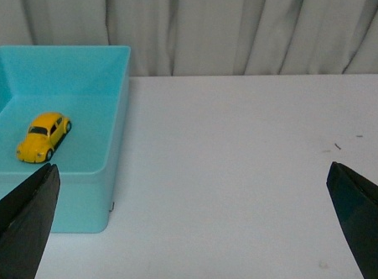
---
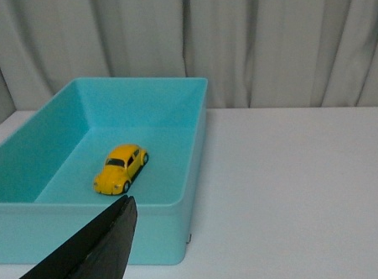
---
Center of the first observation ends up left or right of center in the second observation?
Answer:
Right
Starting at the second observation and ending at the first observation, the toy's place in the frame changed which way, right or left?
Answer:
Left
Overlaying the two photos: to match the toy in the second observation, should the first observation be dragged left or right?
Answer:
Right
